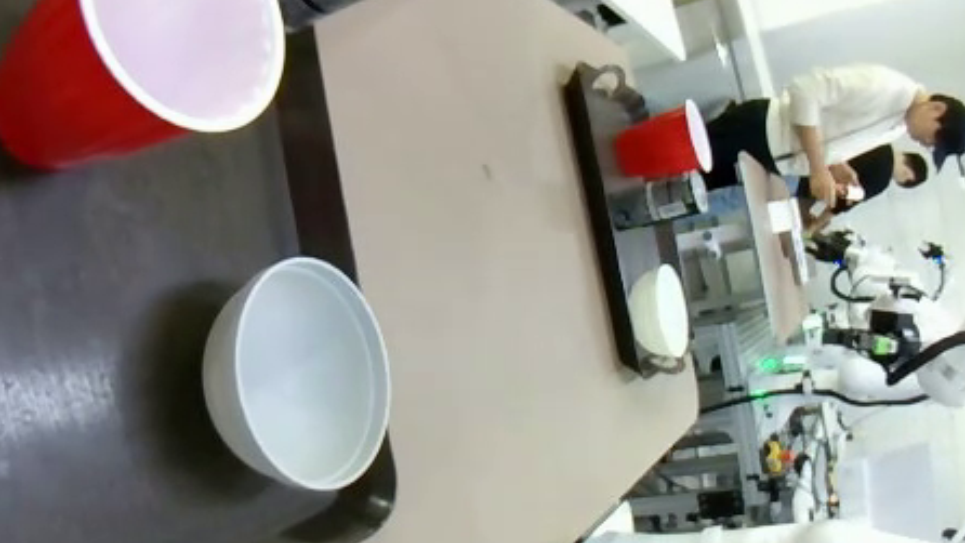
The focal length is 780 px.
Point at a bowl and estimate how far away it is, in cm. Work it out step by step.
Pixel: (299, 375)
Opposite edges: (296, 258), (296, 487)
Size in the image = 487 - 258 = 229 px
Real size ≈ 11.7 cm
Depth = focal length · real size / size in the image = 780 · 11.7 / 229 = 39.9 cm
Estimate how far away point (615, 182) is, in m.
0.99
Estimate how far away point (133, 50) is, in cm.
30.3
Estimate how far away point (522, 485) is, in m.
0.69
